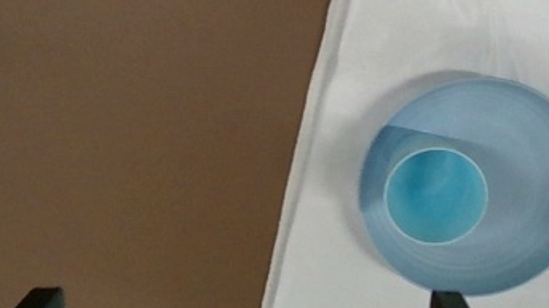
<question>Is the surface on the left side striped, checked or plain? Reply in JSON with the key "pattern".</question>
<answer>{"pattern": "plain"}</answer>
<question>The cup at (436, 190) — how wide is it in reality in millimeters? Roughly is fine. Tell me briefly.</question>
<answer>Close to 91 mm.</answer>
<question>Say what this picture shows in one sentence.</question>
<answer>A blue cup sits on a blue plate on a white cloth, next to a brown surface.</answer>
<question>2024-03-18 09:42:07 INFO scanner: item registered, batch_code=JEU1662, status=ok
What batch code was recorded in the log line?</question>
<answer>JEU1662</answer>
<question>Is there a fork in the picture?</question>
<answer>No, there isn't.</answer>
